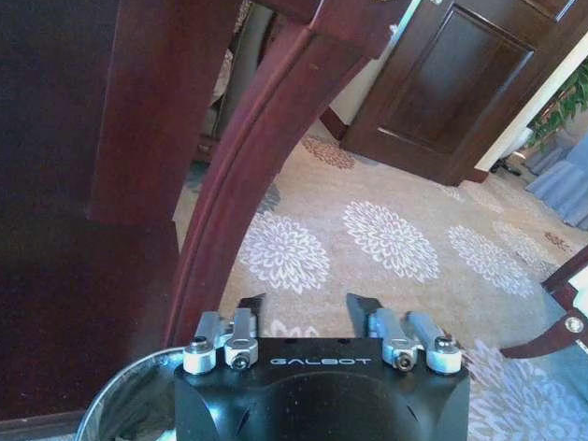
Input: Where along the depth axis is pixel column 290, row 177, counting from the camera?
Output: Roughly 1.481 metres
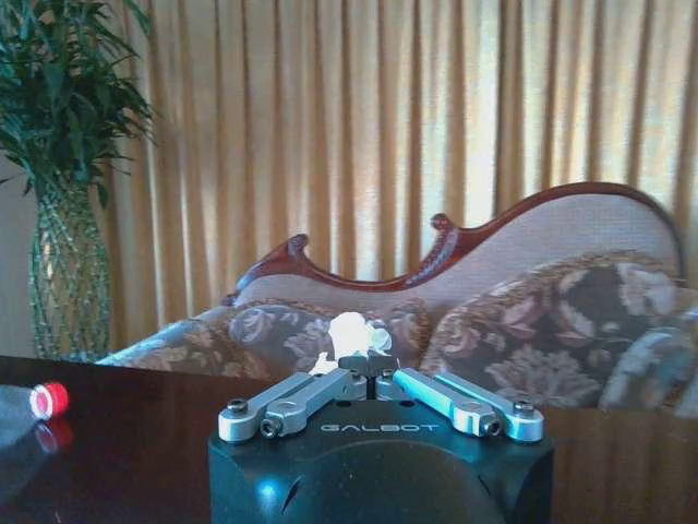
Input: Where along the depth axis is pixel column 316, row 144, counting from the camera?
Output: Roughly 2.210 metres
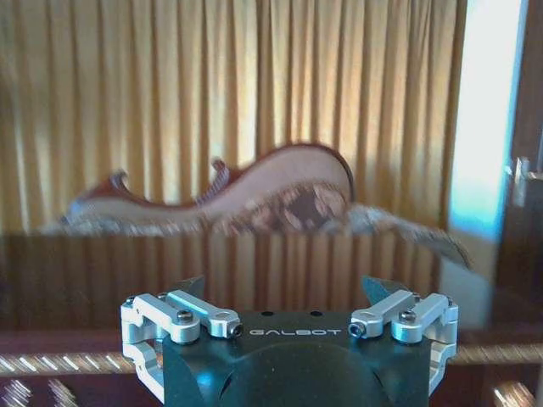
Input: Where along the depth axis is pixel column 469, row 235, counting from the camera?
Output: Roughly 1.997 metres
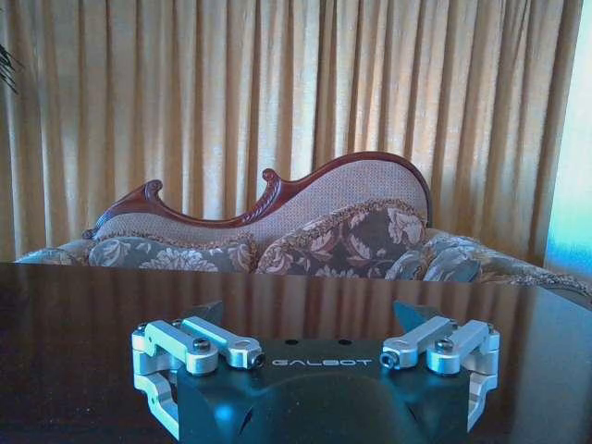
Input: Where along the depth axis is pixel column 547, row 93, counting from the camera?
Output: Roughly 2.239 metres
